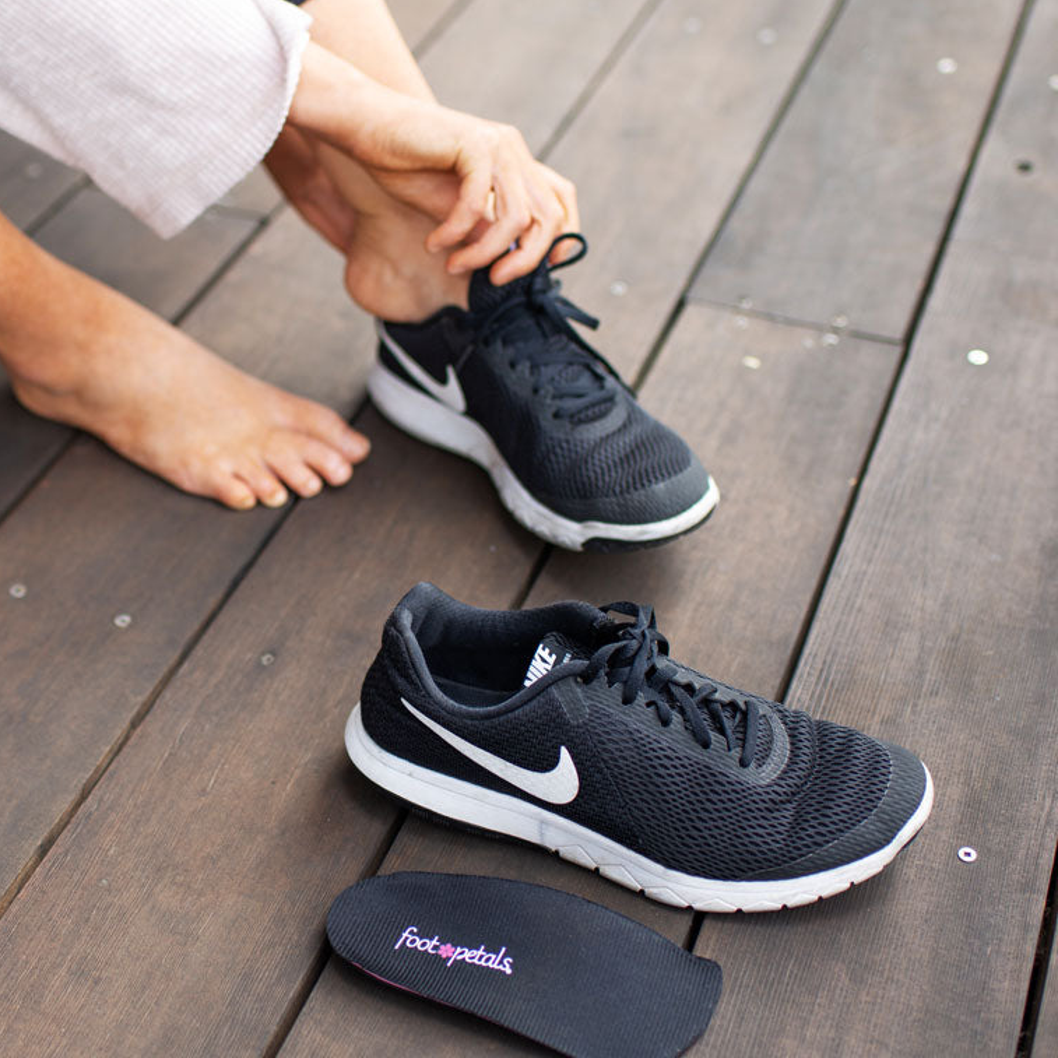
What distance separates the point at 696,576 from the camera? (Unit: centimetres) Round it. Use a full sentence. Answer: The camera sees the point at 696,576 at a depth of 112 cm.
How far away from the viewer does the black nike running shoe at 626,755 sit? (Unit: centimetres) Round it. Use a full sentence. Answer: In this image, the depth of the black nike running shoe at 626,755 is roughly 98 cm.
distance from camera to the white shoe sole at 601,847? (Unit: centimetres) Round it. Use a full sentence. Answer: The white shoe sole at 601,847 has a depth from the camera of 99 cm.
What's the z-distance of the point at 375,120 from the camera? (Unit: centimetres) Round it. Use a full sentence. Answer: The distance between the camera and the point at 375,120 comes out to 110 cm.
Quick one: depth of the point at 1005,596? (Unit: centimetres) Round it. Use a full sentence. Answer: The point at 1005,596 appears at a camera distance of 108 cm.
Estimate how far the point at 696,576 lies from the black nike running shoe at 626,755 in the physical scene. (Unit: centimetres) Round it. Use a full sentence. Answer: As the crow flies, the black nike running shoe at 626,755 to the point at 696,576 is 16 cm.
